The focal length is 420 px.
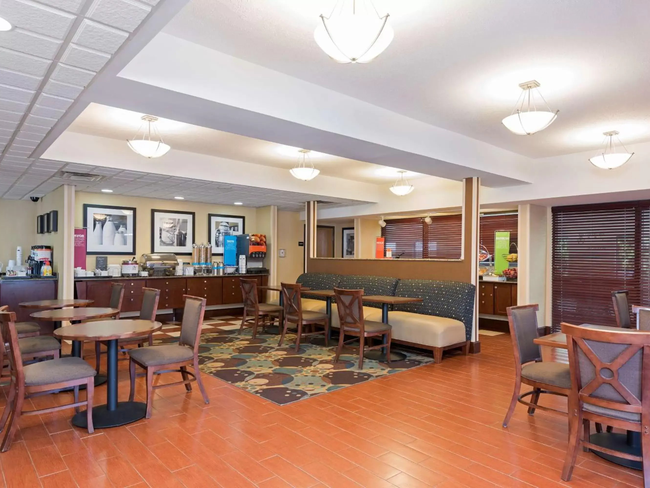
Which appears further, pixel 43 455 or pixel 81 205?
pixel 81 205

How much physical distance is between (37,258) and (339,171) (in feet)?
17.6

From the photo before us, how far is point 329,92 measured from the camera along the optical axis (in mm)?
3914

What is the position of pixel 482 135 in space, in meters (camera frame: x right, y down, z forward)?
(2.02, -1.39, 5.36)

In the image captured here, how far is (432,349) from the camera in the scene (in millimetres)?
5483

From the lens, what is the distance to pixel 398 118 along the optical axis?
180 inches

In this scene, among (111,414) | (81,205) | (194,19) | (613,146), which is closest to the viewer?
(194,19)

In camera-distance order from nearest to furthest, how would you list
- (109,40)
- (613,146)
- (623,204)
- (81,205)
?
(109,40) < (613,146) < (623,204) < (81,205)

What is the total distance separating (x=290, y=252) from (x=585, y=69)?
813 cm

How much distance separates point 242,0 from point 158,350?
2.93 m

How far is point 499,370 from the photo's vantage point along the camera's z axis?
507 centimetres

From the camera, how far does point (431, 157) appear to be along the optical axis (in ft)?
16.2

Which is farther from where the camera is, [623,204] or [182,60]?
[623,204]

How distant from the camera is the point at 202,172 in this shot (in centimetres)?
638

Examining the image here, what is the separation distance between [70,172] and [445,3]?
529cm

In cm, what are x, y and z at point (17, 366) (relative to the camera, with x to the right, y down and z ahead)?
(-215, 85, 300)

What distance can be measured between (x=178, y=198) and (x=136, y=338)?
514 centimetres

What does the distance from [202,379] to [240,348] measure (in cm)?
142

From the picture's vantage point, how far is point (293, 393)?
13.6ft

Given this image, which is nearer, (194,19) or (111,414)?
(194,19)

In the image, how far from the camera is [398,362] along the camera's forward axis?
539cm

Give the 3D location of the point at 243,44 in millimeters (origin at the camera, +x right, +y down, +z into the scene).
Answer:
(-594, -1461, 3101)

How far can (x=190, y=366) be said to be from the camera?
5.19 metres
